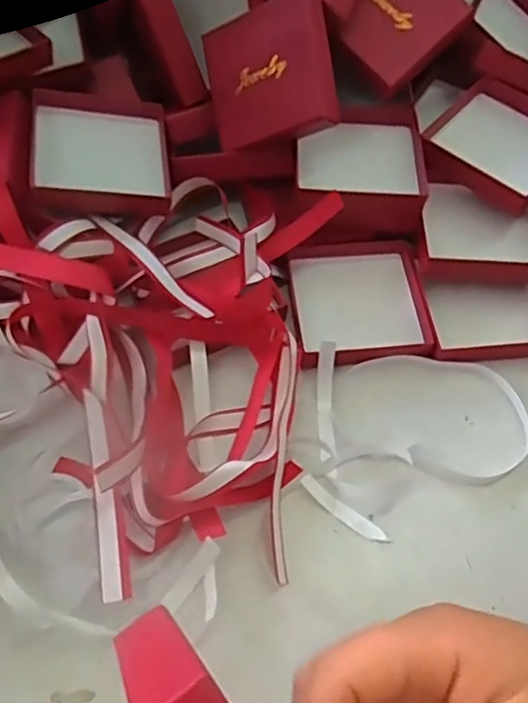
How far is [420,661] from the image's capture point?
0.600 ft

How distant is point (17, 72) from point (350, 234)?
0.869ft

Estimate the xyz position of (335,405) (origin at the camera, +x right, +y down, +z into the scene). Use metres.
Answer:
(0.048, 0.036, 0.410)

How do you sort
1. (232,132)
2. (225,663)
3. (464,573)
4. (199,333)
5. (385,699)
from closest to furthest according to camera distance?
(385,699) → (225,663) → (464,573) → (199,333) → (232,132)

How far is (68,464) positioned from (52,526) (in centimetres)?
3.8

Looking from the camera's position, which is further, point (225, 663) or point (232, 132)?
point (232, 132)

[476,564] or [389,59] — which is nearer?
[476,564]

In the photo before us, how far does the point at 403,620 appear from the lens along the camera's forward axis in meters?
0.193

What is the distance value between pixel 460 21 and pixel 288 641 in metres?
0.444

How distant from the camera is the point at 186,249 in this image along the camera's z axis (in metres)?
0.451

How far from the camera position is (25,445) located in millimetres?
396

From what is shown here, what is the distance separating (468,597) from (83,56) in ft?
1.478

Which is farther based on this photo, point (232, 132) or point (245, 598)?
point (232, 132)

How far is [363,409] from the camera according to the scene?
40.9cm

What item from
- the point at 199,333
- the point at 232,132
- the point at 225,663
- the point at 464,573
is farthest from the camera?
the point at 232,132

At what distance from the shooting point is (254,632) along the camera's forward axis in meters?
0.336

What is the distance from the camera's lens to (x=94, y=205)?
1.404 feet

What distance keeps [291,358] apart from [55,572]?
0.612 feet

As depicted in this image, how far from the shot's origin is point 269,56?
430mm

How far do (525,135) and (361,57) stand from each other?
155 millimetres

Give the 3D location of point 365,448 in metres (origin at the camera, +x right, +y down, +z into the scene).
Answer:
(0.065, 0.062, 0.396)

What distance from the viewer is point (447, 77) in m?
0.539

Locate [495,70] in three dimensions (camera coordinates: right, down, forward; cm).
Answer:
(18.6, -22.6, 49.4)
